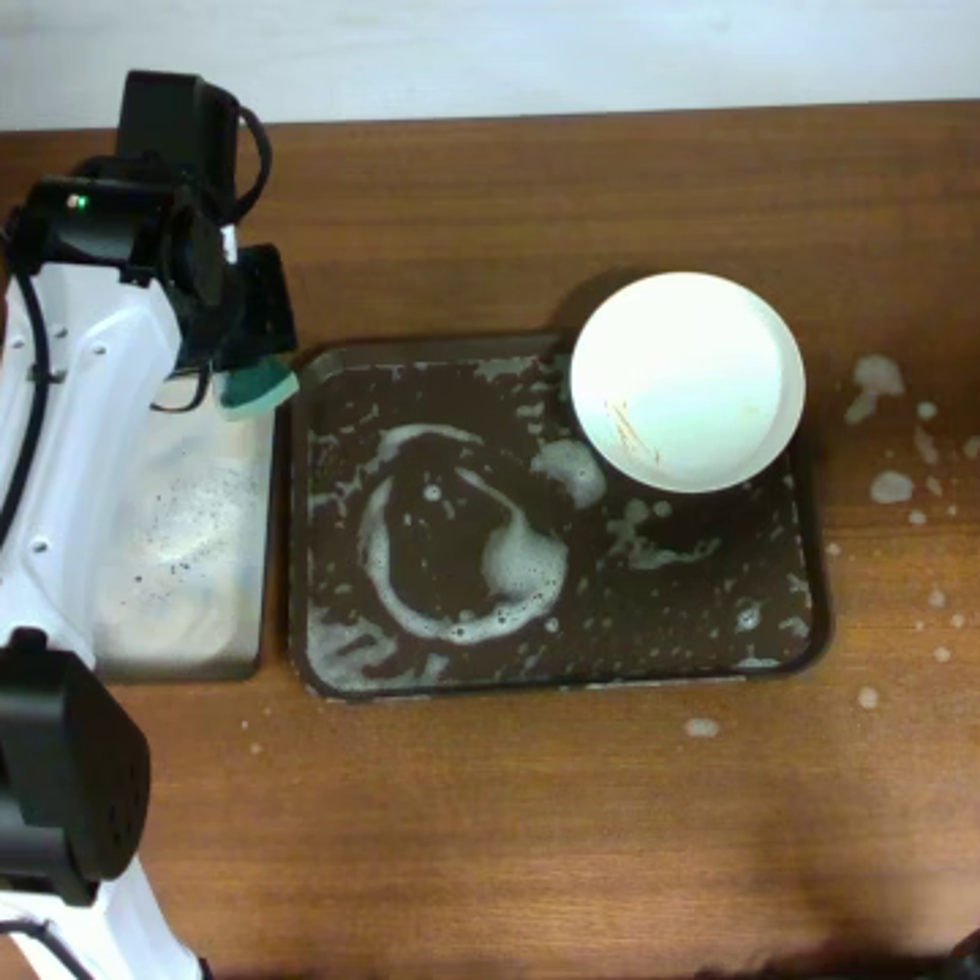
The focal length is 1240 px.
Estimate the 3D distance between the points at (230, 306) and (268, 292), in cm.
5.8
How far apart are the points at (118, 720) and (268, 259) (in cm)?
33.6
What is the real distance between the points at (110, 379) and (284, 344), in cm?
22.5
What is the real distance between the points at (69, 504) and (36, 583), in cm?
3.7
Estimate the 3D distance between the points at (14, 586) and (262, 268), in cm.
32.5
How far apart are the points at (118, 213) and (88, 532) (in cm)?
15.0
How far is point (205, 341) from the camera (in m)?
0.695
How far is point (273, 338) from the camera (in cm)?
74.0
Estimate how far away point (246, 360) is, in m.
0.759
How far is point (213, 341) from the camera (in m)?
0.705
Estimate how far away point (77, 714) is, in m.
0.456
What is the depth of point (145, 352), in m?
0.546
